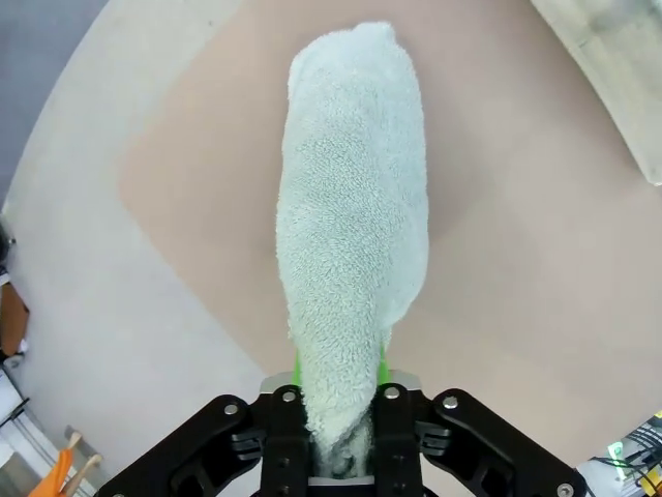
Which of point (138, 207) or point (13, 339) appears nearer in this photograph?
point (138, 207)

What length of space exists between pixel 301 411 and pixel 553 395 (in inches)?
12.57

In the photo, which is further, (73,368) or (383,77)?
(73,368)

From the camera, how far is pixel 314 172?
15.2cm

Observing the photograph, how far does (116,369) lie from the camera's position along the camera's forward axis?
5.454ft

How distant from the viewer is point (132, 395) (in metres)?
1.70

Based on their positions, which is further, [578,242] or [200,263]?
[200,263]

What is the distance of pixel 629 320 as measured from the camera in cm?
26.6

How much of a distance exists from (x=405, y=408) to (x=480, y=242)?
20.6cm

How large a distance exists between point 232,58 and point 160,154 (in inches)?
4.28

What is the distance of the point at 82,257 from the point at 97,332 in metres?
0.41

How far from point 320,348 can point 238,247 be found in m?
0.22

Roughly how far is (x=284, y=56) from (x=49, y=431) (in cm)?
343.3

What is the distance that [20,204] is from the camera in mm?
1506

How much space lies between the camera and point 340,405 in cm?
10.5

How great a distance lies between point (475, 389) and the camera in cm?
32.0

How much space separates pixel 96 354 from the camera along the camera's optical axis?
167.2 centimetres

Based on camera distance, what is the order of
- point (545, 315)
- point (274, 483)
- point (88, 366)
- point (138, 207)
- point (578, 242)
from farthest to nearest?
point (88, 366)
point (138, 207)
point (545, 315)
point (578, 242)
point (274, 483)

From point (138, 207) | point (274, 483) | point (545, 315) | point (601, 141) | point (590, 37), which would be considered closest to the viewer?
point (274, 483)

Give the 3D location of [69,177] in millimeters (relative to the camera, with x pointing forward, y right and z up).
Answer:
(1368, -1155, 332)

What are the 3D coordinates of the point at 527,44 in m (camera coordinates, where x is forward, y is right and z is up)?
(0.219, 0.147, 0.154)

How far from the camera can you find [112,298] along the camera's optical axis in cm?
150.9

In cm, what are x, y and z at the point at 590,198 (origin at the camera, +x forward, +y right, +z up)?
(24.5, 20.8, 4.3)
